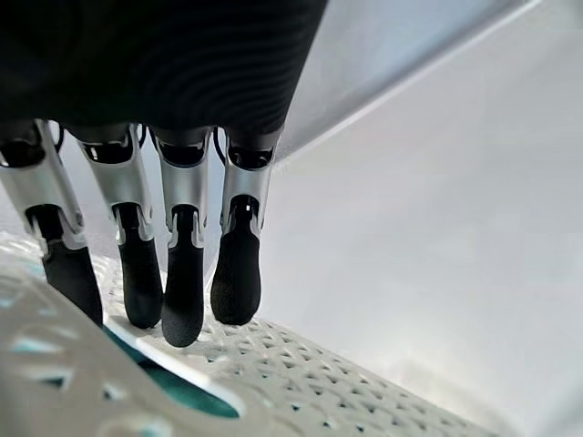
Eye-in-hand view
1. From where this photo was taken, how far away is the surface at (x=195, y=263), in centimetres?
Roughly 12.7 centimetres.
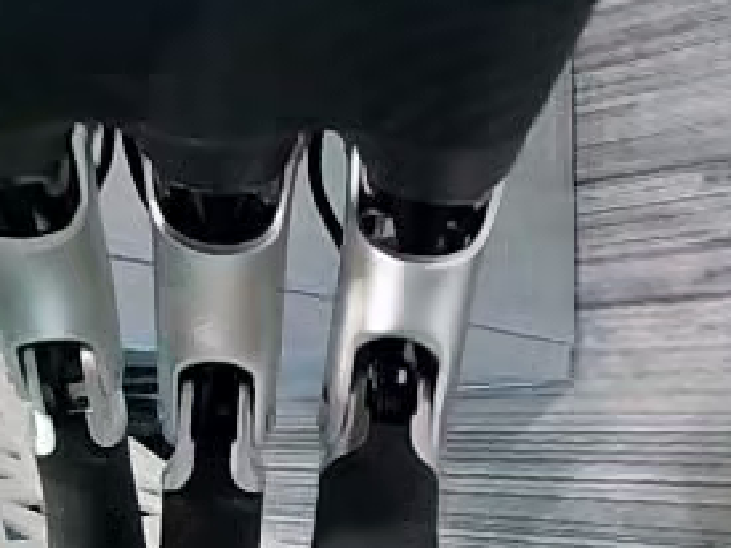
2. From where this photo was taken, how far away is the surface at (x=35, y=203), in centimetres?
Roughly 11.4 centimetres.
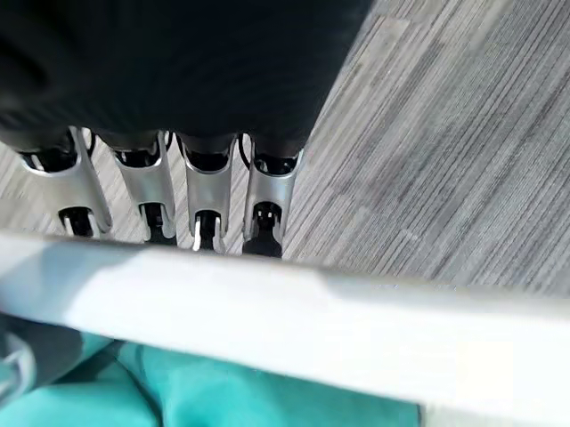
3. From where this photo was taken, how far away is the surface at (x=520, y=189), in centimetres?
Roughly 51.7 centimetres.
